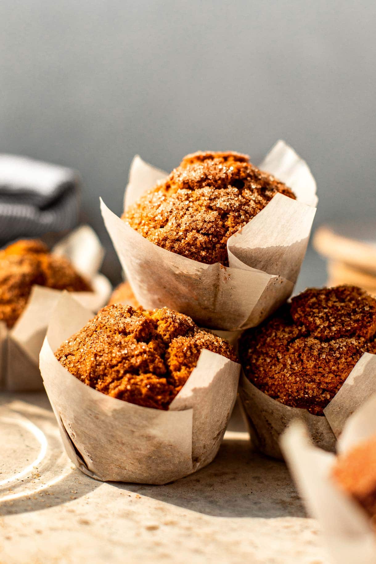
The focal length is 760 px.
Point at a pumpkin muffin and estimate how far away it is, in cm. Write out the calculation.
Position in the image: (139, 354)
Endpoints: (56, 356), (232, 351)
Apparent span = √((232 - 56)² + (356 - 351)²) = 176 px
Real span ≈ 6.9 cm
Distance = focal length × real span / apparent span = 760 × 6.9 / 176 = 29.8 cm
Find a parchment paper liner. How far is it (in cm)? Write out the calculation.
Position in the image: (246, 251)
Endpoints: (128, 279), (310, 225)
Apparent span = √((310 - 128)² + (279 - 225)²) = 190 px
Real span ≈ 7.9 cm
Distance = focal length × real span / apparent span = 760 × 7.9 / 190 = 31.6 cm
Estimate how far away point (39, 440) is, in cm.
35.0
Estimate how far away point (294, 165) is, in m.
0.373
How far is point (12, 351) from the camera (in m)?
0.419
